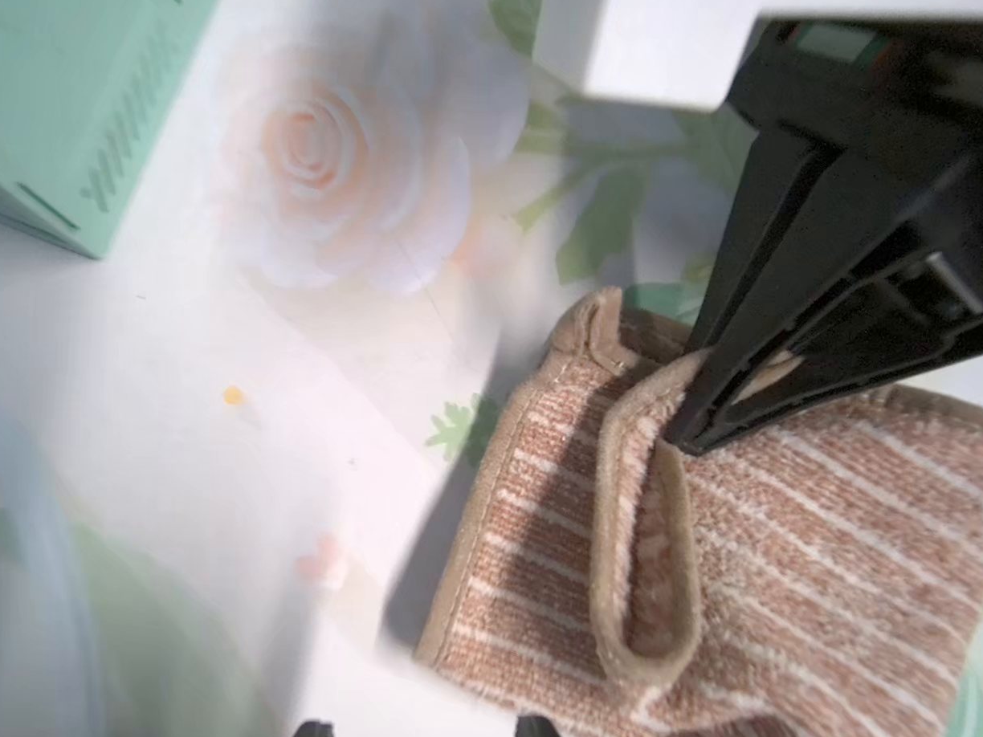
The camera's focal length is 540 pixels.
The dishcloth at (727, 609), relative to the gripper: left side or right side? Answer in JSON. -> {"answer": "right"}
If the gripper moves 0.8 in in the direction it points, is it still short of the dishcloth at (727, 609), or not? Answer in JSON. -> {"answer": true}
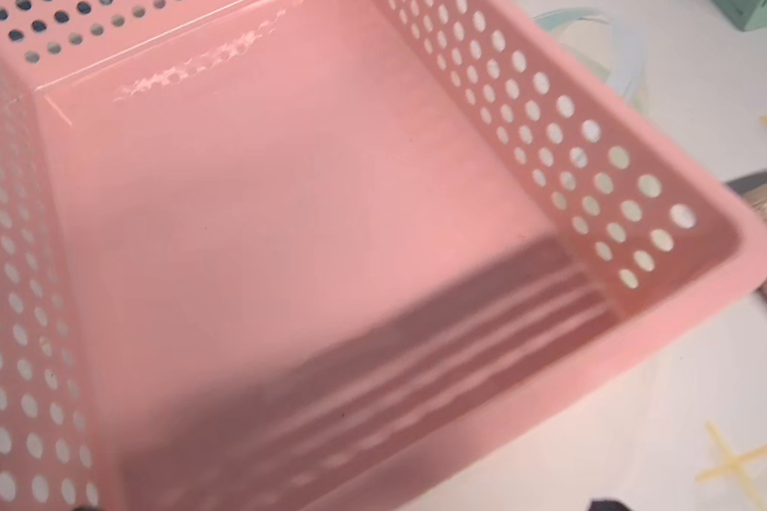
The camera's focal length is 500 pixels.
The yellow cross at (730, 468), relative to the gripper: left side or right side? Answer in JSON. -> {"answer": "right"}
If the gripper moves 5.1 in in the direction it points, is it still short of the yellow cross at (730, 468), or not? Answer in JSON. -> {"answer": false}
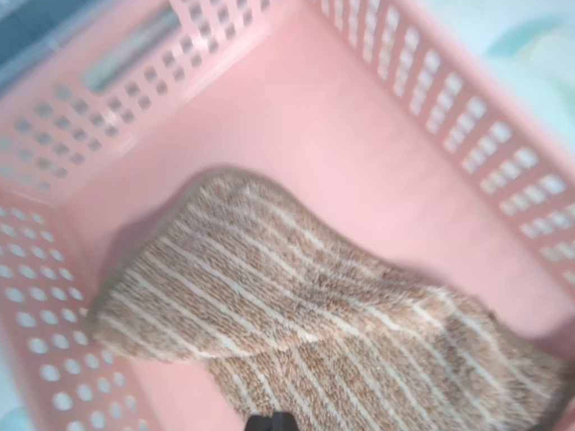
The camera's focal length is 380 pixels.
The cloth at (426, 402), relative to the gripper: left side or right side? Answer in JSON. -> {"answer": "right"}
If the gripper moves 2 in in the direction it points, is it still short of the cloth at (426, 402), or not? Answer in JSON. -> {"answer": true}
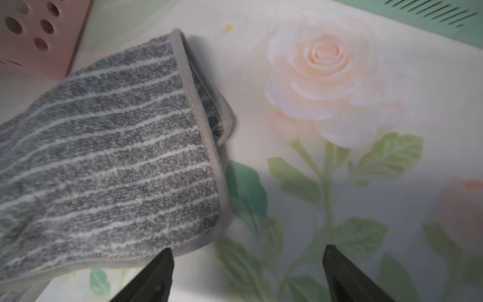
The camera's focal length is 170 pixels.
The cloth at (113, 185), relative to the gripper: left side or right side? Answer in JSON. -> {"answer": "left"}
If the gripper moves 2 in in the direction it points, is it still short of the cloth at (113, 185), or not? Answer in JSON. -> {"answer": false}
